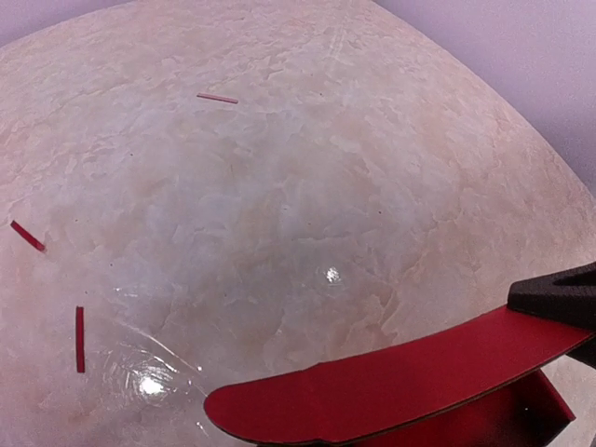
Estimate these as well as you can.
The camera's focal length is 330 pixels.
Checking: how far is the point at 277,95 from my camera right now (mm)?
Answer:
Around 270 millimetres.
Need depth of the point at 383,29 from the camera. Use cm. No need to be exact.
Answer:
That's 41 centimetres.
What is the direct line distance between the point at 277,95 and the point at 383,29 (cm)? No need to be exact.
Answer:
They're about 26 centimetres apart.
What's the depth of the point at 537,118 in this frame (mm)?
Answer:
Roughly 405 millimetres.
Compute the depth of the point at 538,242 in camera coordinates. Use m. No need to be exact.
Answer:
I'd estimate 0.25 metres.
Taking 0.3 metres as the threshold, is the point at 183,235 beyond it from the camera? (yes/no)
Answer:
no
